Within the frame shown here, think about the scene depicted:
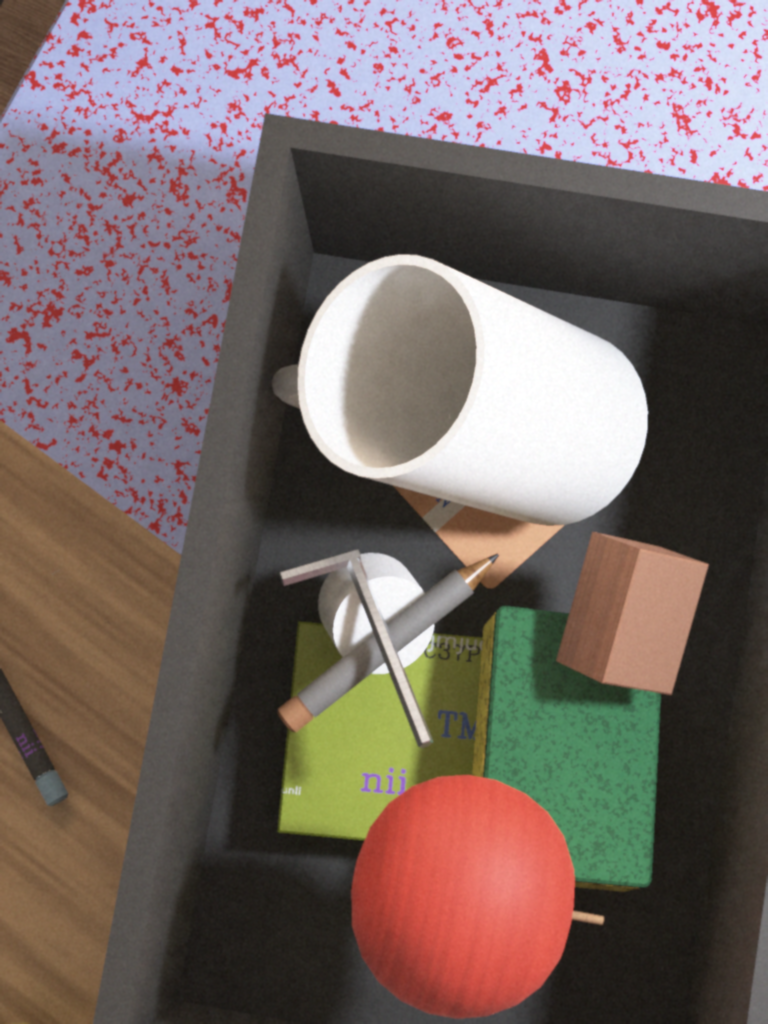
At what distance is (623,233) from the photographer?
24.29 inches

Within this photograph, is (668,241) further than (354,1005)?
No

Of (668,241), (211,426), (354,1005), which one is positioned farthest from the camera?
(354,1005)

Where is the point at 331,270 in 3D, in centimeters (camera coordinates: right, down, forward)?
(-2.0, -9.1, 70.3)

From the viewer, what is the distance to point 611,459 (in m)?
0.624

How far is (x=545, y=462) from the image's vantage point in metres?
0.596

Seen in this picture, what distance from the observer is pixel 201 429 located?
69.9 centimetres

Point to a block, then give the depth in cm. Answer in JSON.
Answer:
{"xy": [631, 614], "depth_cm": 58.4}

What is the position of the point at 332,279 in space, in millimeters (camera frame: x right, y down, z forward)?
(-19, -88, 703)

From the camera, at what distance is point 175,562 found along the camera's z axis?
691 millimetres

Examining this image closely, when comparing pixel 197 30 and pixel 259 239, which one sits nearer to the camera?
pixel 259 239

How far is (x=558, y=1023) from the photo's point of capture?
66.0 centimetres

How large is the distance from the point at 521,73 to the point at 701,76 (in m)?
0.069

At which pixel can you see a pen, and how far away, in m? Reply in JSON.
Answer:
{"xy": [370, 650], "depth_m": 0.616}

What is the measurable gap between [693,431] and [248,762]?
0.205m

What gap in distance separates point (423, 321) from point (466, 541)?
3.92 inches

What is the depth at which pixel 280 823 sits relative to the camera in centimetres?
64.5

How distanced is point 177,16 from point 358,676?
0.279 metres

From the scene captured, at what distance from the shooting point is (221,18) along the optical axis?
72.3 centimetres
